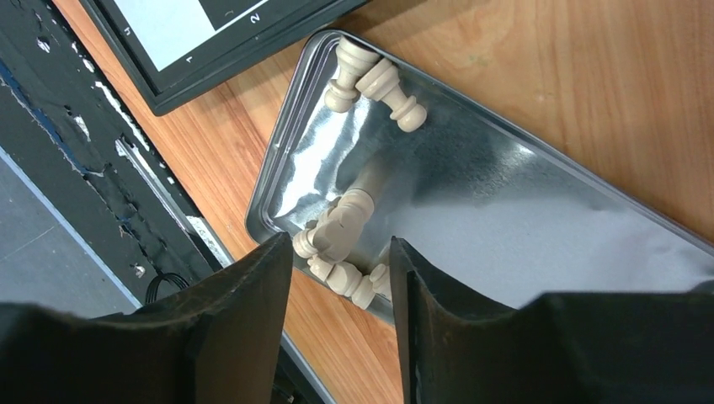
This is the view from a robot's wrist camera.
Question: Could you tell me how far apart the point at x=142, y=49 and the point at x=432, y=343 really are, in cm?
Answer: 16 cm

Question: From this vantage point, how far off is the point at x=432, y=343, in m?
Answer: 0.07 m

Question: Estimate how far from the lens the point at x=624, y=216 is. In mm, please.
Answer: 139 mm

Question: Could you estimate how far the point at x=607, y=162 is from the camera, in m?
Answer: 0.13 m

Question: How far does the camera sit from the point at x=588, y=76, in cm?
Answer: 12 cm

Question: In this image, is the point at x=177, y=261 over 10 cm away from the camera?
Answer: yes

